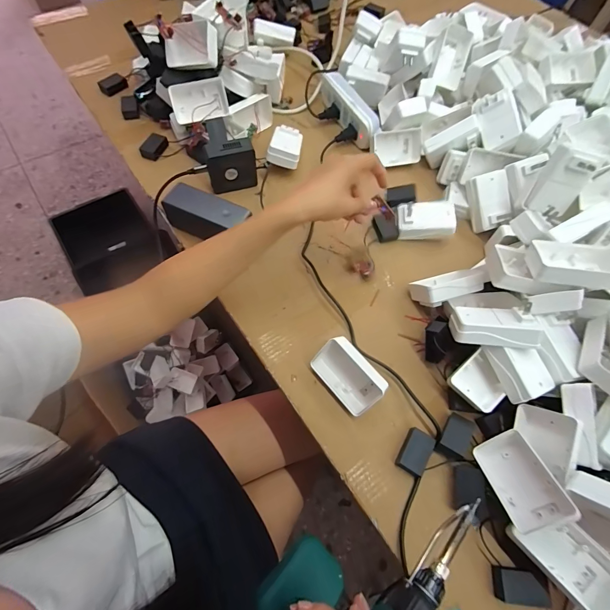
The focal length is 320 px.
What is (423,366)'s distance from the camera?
0.435m

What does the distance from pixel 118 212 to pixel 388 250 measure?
1.268 metres

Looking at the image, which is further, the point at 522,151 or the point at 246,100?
the point at 246,100

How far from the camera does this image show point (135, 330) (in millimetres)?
345

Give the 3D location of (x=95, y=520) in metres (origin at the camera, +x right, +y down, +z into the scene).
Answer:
(-0.172, 0.178, 0.249)

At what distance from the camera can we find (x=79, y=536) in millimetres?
229

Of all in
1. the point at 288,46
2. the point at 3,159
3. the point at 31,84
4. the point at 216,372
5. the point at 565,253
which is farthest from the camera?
the point at 31,84

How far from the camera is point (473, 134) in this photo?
543mm

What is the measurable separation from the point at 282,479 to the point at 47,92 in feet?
7.144

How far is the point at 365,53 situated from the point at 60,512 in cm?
85.0

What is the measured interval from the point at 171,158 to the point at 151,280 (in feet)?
1.078

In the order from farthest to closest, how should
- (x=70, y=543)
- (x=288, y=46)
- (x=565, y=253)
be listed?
(x=288, y=46) → (x=565, y=253) → (x=70, y=543)

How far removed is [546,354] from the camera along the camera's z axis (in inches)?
15.32

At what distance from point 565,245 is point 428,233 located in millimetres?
172

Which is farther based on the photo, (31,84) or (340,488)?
(31,84)

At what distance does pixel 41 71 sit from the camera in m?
1.662

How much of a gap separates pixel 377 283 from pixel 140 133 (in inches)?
20.09

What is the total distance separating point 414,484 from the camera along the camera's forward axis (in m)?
0.366

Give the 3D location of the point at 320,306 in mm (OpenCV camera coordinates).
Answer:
(22, 4, 468)

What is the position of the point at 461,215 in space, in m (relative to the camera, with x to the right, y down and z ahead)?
(0.261, -0.147, 0.550)

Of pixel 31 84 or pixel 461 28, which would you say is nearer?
pixel 461 28

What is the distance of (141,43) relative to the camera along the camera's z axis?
55.4 centimetres

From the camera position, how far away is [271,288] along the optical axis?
467mm
